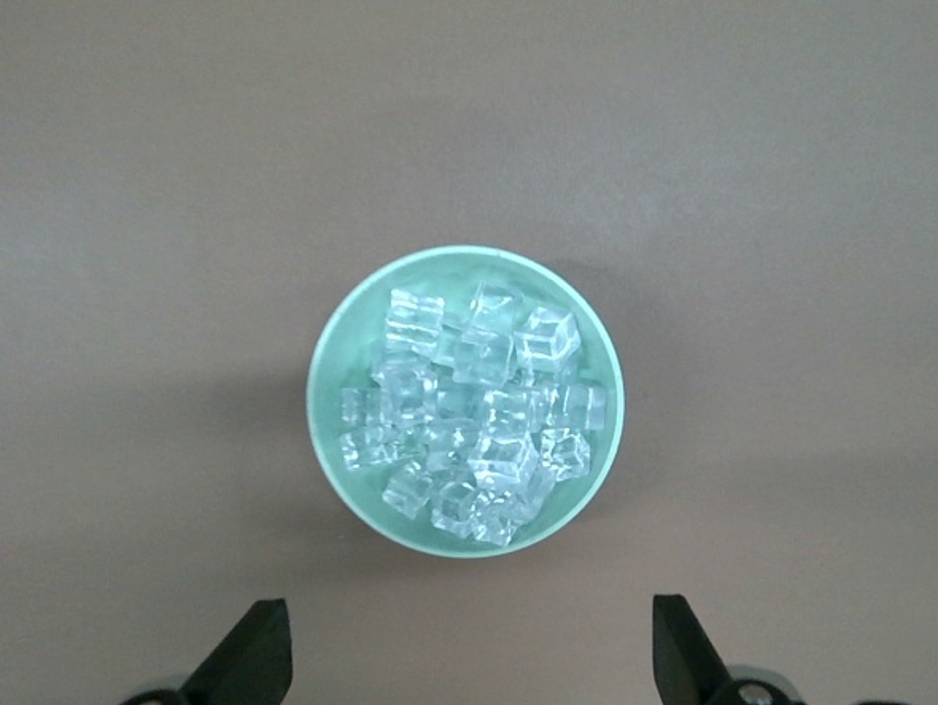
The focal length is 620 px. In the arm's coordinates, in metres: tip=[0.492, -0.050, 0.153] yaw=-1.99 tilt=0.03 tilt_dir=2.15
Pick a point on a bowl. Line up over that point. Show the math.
Bowl: at (447, 271)
Where the gripper would land: (489, 482)
Gap right in the image ≈ -0.016 m
Gap up in the image ≈ 0.093 m
Image right, in the arm's axes = (cos(yaw), sin(yaw)) = (cos(-1.99), sin(-1.99)) = (-0.407, -0.913)
Image up, in the arm's axes = (-sin(yaw), cos(yaw)) = (0.913, -0.407)
Move = gap right × image right + gap up × image up = -0.016 × (-0.407, -0.913) + 0.093 × (0.913, -0.407) = (0.091, -0.023) m
Target = tip + move = (0.492, -0.050) + (0.091, -0.023) = (0.583, -0.073) m
Distance to move = √(0.091² + (-0.023)²) = 0.094 m
Already lined up (within 0.02 m)? 0.094 ≥ 0.02, so no
